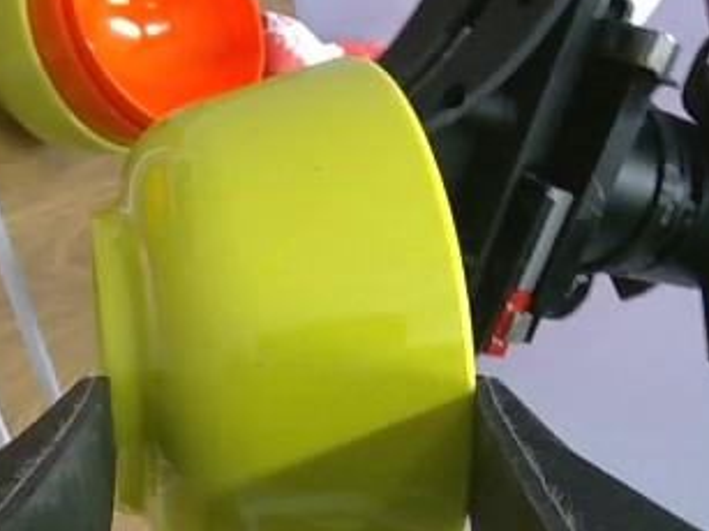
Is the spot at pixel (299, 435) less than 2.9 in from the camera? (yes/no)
No.
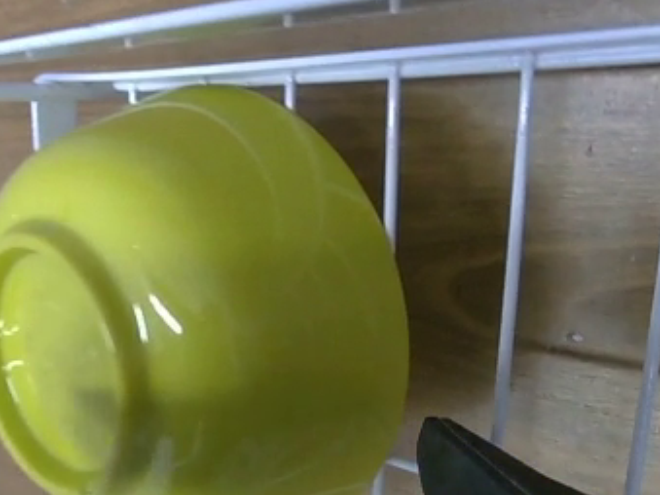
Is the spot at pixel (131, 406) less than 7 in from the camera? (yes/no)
Yes.
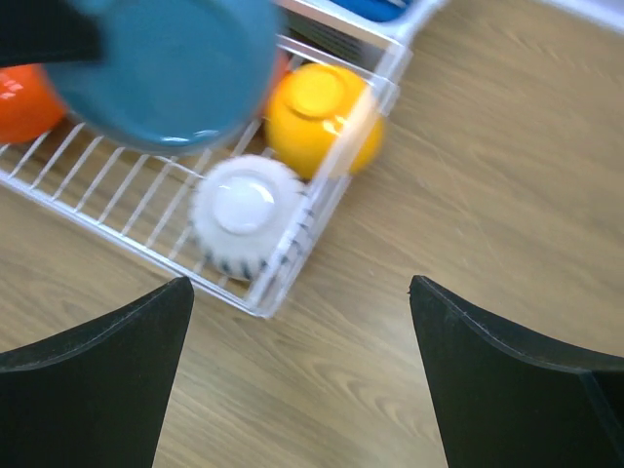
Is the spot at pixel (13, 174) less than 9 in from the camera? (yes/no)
No.
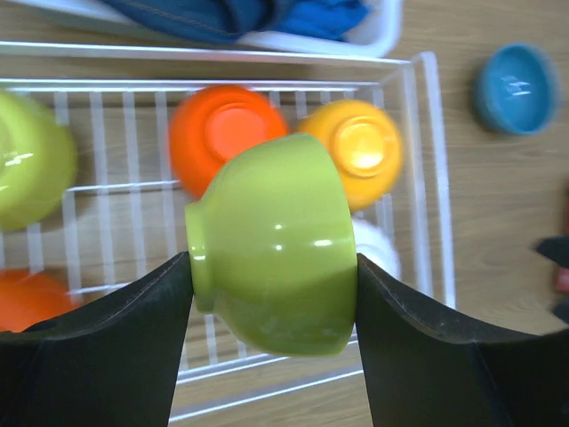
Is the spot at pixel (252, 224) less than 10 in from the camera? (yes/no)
Yes.
